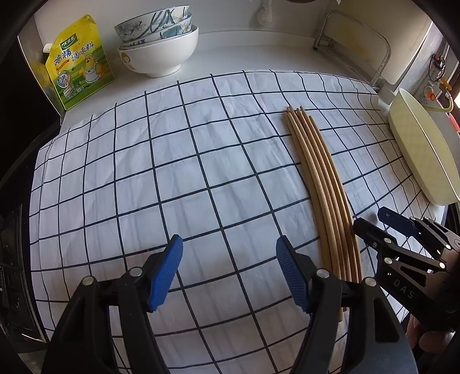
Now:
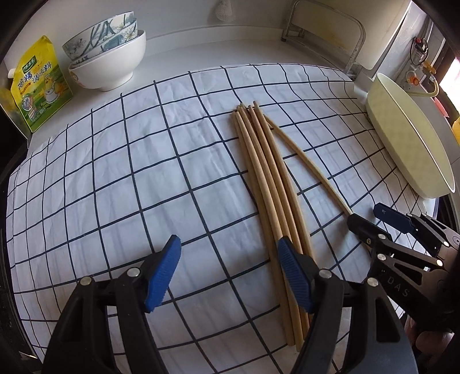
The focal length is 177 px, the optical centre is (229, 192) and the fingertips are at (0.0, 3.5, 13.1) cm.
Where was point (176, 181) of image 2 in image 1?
[241, 165]
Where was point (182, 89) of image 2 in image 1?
[238, 86]
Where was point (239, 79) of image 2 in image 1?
[286, 84]
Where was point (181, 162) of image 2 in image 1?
[245, 149]
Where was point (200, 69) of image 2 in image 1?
[252, 70]
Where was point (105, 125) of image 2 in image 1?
[161, 108]
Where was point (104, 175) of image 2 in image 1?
[165, 153]
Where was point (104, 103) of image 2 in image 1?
[159, 88]
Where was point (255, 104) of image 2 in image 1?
[301, 107]
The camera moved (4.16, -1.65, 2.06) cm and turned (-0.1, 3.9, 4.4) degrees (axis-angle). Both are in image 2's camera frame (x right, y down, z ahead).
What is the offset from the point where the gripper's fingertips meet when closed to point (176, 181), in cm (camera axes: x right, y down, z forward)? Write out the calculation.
Match in image 1: (241, 165)
Lens distortion: small
Corrected for the turn = (241, 165) rotated by (0.1, -3.9, -4.4) degrees = (227, 164)
Shift in x = 227 - 176 = 51 px
Pixels from centre = 227 - 229 = -2 px
Depth = (focal length · move right - pixels from centre · move ahead) / shift = (177 · 4.16 - (-2) · 2.06) / 51 = (736.32 - (-4.12)) / 51 = 740.44 / 51 = 14.5 cm
Right of the camera ≈ -4.5 cm
Down from the camera ≈ -1.0 cm
Offset = (right, down, depth) - fingertips = (-4.5, -1.0, 14.5) - (0.0, 3.5, 13.1) = (-4.5, -4.5, 1.4) cm
Is that point where the fingertips would close? no
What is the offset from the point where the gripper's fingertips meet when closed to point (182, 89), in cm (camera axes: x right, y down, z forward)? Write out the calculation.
Match in image 1: (238, 86)
Lens distortion: too large to triangulate
Depth by eye ≈ 17.3 cm
Right of the camera ≈ -5.3 cm
Down from the camera ≈ -11.9 cm
Offset = (right, down, depth) - fingertips = (-5.3, -11.9, 17.3) - (0.0, 3.5, 13.1) = (-5.3, -15.4, 4.2) cm
Is that point where the fingertips would close? no
